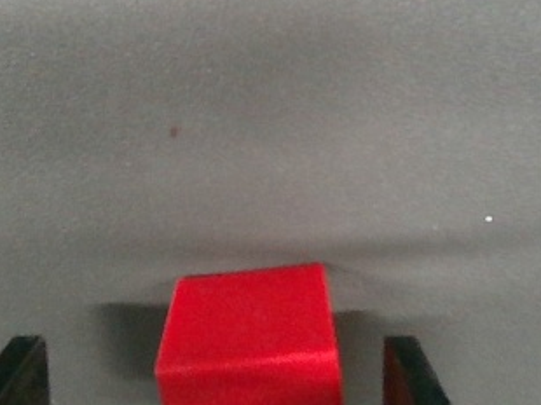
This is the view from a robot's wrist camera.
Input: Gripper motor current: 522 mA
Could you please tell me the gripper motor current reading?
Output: It's 522 mA.
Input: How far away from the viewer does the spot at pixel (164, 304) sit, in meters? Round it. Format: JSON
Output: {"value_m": 0.17}
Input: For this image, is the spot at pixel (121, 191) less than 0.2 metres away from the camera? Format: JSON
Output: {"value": true}
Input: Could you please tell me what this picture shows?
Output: It shows a red block on a plain grey surface, with the dark tips of a gripper on either side of it at the bottom edge.
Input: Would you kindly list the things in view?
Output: A red block, two dark gripper fingertips and a grey surface with a few tiny specks are in view.
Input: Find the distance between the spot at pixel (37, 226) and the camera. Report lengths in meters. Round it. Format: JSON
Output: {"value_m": 0.16}
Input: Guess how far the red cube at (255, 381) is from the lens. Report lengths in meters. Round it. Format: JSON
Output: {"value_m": 0.13}
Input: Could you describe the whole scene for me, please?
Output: The camera looks down on a grey, slightly uneven surface that fills most of the view. A bright red block sits at the bottom, partly cut off by the edge of the photo, with soft shadows beside it. Dark gripper fingertips show to its left and right, and the surface has a few tiny specks on it.
